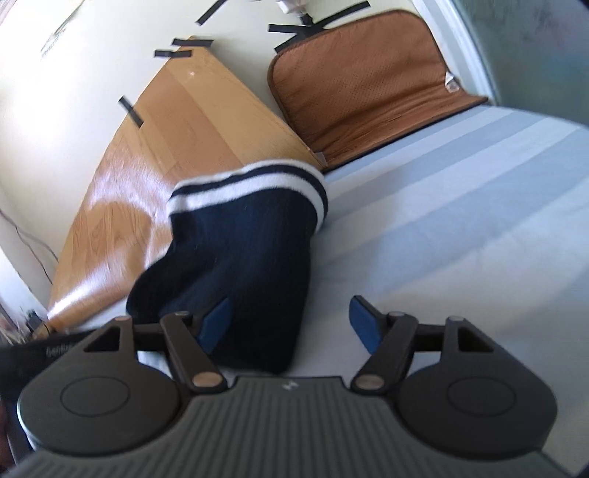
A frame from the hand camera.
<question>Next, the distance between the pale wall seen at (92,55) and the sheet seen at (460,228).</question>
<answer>about 29.7 in</answer>
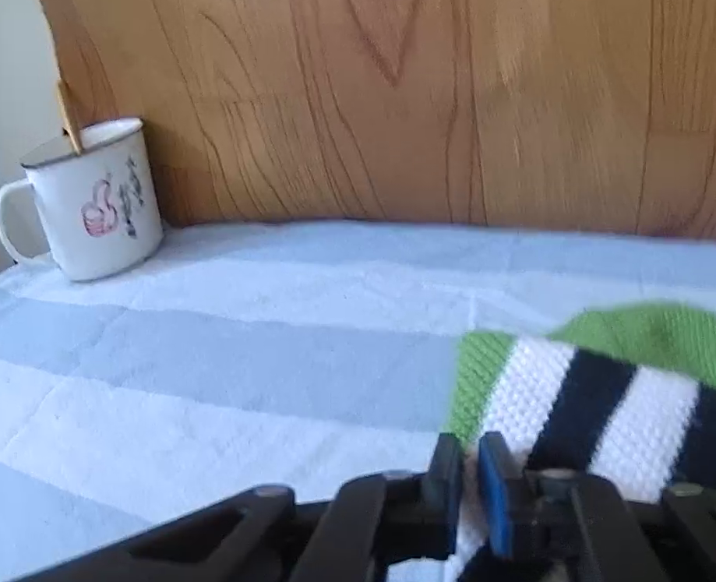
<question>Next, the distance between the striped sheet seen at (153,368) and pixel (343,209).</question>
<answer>about 5.8 in</answer>
